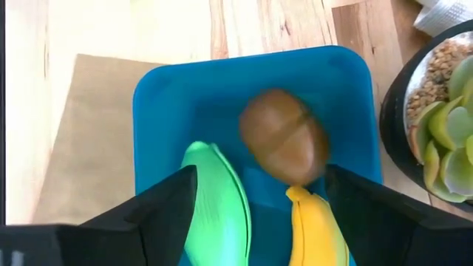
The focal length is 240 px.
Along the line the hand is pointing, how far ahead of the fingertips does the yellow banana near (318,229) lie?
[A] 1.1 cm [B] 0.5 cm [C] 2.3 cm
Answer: C
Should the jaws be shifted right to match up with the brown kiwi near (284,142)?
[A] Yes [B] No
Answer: A
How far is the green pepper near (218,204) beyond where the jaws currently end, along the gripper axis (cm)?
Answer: 2.6 cm.
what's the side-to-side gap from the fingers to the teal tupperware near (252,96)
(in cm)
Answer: 0.3 cm left.
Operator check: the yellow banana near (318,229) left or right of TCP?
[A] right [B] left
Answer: A
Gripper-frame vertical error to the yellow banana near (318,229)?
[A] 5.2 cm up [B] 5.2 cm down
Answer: B
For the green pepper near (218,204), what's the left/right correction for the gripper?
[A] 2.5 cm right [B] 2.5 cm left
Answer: B
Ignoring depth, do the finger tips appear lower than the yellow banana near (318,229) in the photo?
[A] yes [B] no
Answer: B
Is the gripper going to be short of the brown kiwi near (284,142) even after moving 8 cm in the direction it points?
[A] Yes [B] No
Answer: B
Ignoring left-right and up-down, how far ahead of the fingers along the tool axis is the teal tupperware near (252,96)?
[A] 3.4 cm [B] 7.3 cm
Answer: B
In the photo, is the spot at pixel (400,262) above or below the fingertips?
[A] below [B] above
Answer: A
